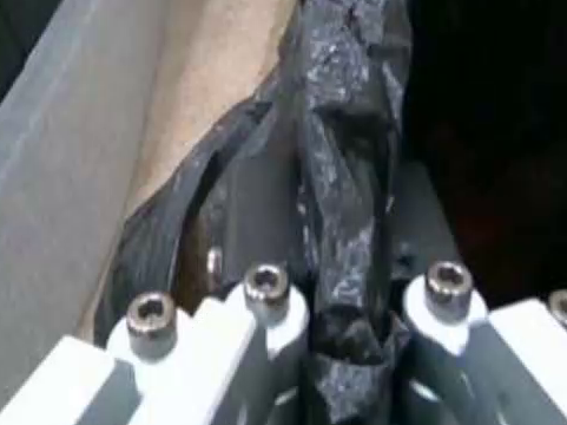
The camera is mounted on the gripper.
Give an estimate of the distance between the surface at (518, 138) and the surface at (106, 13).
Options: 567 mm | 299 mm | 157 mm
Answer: 567 mm
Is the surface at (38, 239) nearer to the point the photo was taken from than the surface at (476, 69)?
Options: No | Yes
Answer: No
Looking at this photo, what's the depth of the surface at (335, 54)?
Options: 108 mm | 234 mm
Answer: 108 mm
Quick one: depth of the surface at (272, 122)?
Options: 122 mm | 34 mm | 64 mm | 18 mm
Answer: 122 mm
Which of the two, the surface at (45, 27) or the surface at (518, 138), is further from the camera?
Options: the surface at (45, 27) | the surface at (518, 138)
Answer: the surface at (45, 27)
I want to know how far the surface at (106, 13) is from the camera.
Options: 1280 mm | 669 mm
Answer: 669 mm
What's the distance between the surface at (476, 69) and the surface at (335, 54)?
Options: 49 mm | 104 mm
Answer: 104 mm
